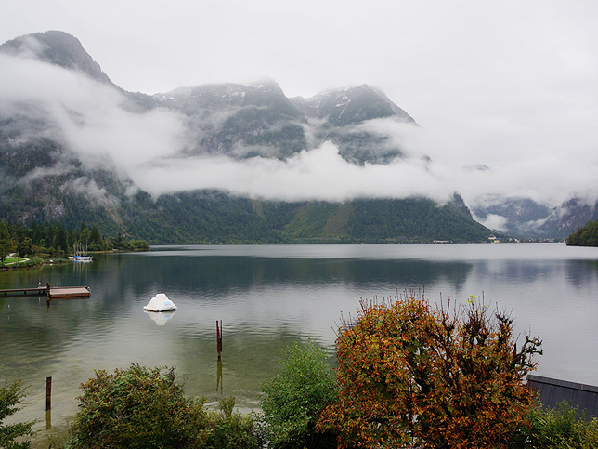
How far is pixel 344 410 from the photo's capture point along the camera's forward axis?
1395 cm

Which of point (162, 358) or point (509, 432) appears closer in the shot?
point (509, 432)

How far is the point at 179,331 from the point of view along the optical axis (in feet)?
151

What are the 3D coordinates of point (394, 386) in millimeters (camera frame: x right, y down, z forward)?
(3251, 5526, 12866)

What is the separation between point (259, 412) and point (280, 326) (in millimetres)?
25148

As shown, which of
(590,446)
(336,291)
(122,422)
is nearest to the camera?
(590,446)

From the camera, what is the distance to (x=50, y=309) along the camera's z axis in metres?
60.6

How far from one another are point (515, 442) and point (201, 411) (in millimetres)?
11672

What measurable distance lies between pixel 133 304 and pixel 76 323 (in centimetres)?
1537

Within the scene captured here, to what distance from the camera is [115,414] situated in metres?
13.5

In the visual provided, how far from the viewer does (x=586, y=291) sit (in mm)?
74815

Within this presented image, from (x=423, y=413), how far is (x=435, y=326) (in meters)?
3.11

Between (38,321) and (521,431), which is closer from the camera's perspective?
(521,431)

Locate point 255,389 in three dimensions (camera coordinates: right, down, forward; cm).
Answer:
(-305, 1178, 2693)

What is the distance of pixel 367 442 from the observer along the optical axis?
511 inches

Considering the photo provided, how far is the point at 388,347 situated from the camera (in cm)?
1373

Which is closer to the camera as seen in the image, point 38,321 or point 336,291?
point 38,321

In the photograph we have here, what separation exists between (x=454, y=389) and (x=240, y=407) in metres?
15.2

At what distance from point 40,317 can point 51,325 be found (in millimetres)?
7296

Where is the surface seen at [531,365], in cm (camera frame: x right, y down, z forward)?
(881, 536, 1422)

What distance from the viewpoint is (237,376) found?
29.7 metres

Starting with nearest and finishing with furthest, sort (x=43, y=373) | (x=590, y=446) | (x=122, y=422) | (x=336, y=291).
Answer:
(x=590, y=446)
(x=122, y=422)
(x=43, y=373)
(x=336, y=291)

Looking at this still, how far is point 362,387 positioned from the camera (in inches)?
544
